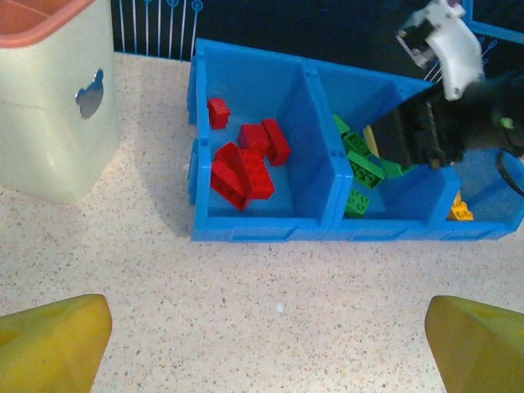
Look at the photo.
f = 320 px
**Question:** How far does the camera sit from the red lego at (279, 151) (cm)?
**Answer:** ~43.9cm

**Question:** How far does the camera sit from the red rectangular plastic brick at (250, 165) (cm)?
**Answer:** ~38.8cm

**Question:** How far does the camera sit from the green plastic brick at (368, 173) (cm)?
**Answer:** ~47.5cm

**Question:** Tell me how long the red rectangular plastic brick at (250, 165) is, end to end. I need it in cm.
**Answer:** ~6.4cm

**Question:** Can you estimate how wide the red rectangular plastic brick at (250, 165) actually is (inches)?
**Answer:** ~1.4in

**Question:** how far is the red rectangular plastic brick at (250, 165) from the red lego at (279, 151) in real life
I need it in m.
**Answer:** ~0.069m

